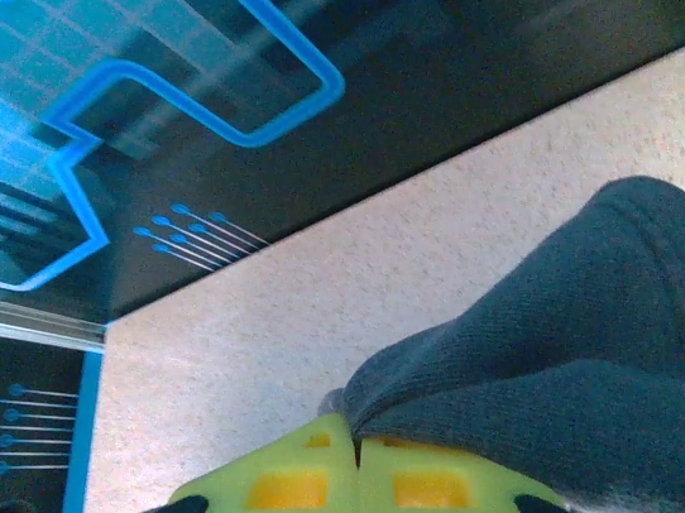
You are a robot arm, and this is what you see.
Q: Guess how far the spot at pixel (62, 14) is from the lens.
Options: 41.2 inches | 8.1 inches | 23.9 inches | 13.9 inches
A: 13.9 inches
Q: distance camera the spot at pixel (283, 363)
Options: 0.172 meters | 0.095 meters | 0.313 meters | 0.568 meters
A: 0.568 meters
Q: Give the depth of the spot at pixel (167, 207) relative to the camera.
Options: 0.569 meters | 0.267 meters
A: 0.569 meters
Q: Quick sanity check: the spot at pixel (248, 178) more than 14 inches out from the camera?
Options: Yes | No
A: Yes
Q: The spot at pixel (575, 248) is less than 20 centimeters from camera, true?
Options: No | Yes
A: Yes
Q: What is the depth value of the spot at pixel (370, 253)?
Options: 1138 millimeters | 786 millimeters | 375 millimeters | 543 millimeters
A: 543 millimeters
